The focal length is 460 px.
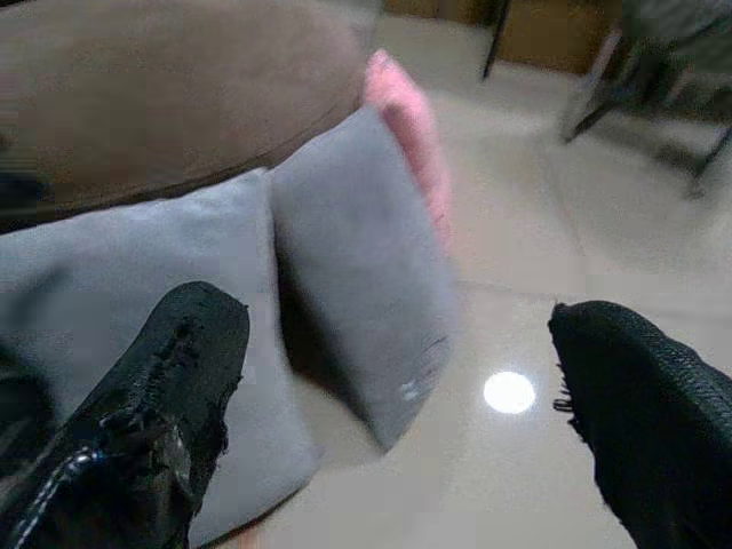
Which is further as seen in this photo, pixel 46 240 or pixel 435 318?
pixel 435 318

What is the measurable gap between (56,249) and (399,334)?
14.29 inches

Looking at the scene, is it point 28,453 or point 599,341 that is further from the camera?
point 28,453

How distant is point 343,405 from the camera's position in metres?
0.661

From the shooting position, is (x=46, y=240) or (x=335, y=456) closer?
(x=46, y=240)

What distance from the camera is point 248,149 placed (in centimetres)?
50.0

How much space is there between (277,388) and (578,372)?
1.489 feet

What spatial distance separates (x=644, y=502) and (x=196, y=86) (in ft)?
1.694

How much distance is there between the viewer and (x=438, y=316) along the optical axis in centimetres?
62.1

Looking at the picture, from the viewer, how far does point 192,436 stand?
0.069 meters

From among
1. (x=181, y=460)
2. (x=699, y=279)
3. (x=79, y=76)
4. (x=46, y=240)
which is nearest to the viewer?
(x=181, y=460)

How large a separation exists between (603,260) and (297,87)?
72.3cm

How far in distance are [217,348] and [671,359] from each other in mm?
73

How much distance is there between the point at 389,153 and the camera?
57.7 cm

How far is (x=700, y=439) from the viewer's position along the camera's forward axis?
0.206 feet

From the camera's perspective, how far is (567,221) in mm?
1052

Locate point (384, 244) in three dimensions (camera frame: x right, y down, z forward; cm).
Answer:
(2.3, -3.0, 54.0)

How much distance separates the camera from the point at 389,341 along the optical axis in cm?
56.5

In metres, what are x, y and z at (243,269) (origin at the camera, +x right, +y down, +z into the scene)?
(-0.113, -0.001, 0.433)

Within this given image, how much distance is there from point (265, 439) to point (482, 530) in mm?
290

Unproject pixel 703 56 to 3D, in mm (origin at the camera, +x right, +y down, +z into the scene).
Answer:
(739, -466, 1020)

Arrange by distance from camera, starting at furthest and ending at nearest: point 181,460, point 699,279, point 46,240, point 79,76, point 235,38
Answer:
1. point 699,279
2. point 235,38
3. point 79,76
4. point 46,240
5. point 181,460

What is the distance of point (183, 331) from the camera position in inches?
2.99
